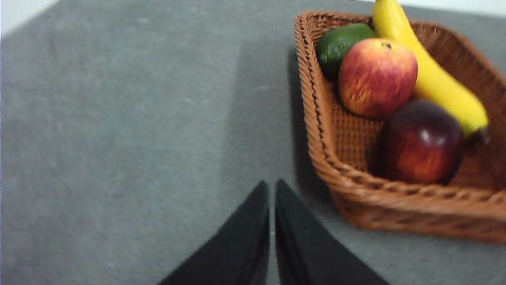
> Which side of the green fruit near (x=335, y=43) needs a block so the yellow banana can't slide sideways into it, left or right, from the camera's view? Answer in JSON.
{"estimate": "right"}
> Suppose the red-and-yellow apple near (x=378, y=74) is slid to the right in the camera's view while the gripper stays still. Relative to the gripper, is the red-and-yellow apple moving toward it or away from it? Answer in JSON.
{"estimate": "away from it"}
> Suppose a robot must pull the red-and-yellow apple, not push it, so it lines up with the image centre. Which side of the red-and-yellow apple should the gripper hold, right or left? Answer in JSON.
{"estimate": "left"}
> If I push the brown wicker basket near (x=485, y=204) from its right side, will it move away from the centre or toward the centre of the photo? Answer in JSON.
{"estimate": "toward the centre"}
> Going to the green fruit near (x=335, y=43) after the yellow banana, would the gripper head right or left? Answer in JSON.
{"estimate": "left"}
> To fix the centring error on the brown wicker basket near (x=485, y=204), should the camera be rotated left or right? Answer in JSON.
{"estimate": "right"}
